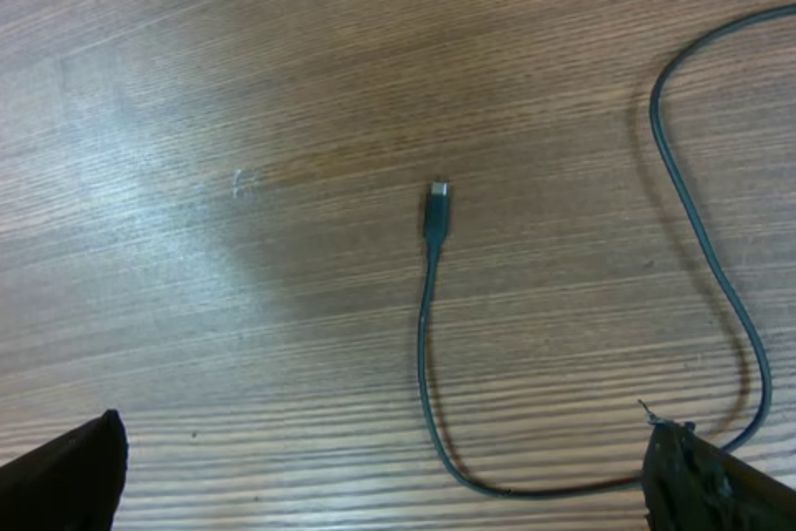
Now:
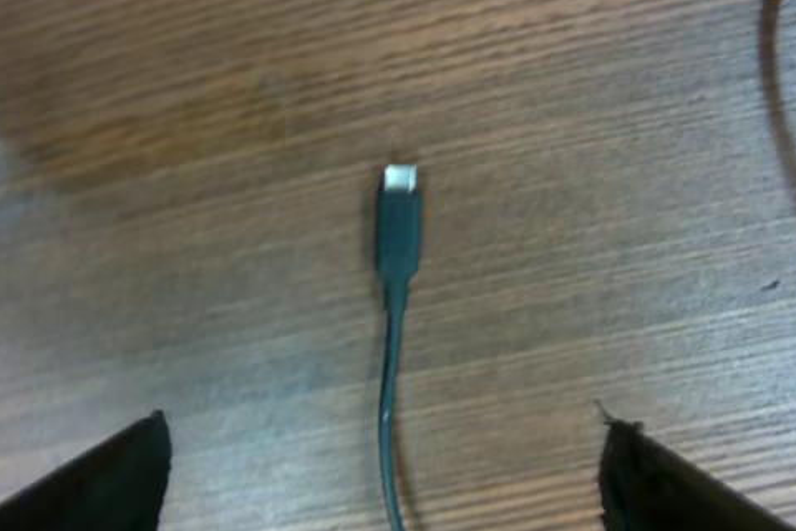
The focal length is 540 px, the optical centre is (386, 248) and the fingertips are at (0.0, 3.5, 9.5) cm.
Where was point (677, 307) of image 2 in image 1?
[594, 273]
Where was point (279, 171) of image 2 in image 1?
[379, 183]
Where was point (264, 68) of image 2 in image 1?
[379, 133]
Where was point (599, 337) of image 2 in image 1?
[547, 288]
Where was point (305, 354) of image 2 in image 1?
[382, 284]
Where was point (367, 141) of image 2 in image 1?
[424, 171]
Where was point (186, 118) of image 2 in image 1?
[338, 155]
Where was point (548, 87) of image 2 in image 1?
[518, 148]
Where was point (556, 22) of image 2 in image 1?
[522, 117]
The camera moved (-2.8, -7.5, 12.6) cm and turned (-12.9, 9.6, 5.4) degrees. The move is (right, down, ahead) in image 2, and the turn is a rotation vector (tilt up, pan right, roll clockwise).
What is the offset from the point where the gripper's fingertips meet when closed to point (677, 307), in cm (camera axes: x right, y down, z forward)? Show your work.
Match in image 1: (594, 273)
Lens distortion: small
Corrected for the turn = (594, 273) rotated by (12.9, -9.6, -5.4) degrees = (494, 137)
Shift in x = 494 - 677 = -183 px
Pixels from centre = 494 - 386 = 108 px
Depth = (focal length * move right - pixels from centre * move ahead) / shift = (540 * (-2.8) - 108 * 12.6) / (-183) = (-1512 - 1360.8) / (-183) = -2872.8 / (-183) = 15.7 cm
Right of the camera = (x - centre x) * depth / focal length = (677 - 386) * 15.7 / 540 = 8.5 cm
Down from the camera = (y - centre y) * depth / focal length = (307 - 248) * 15.7 / 540 = 1.7 cm
From the fingertips = (right, down, depth) - fingertips = (8.5, 1.7, 15.7) - (0.0, 3.5, 9.5) = (8.5, -1.8, 6.2) cm
Between the fingers? no
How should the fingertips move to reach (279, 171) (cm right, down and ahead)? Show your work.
Match in image 1: (379, 183)
Lens distortion: small
Corrected for the turn = (379, 183) rotated by (12.9, -9.6, -5.4) degrees = (272, 57)
Shift in y = 57 - 171 = -114 px
Pixels from centre = 57 - 248 = -191 px
Depth = (focal length * move down - pixels from centre * move ahead) / shift = (540 * (-7.5) - (-191) * 12.6) / (-114) = (-4050 - (-2406.6)) / (-114) = -1643.4 / (-114) = 14.4 cm
Right of the camera = (x - centre x) * depth / focal length = (279 - 386) * 14.4 / 540 = -2.9 cm
Down from the camera = (y - centre y) * depth / focal length = (171 - 248) * 14.4 / 540 = -2.1 cm
From the fingertips = (right, down, depth) - fingertips = (-2.9, -2.1, 14.4) - (0.0, 3.5, 9.5) = (-2.9, -5.6, 4.9) cm
Between the fingers? no
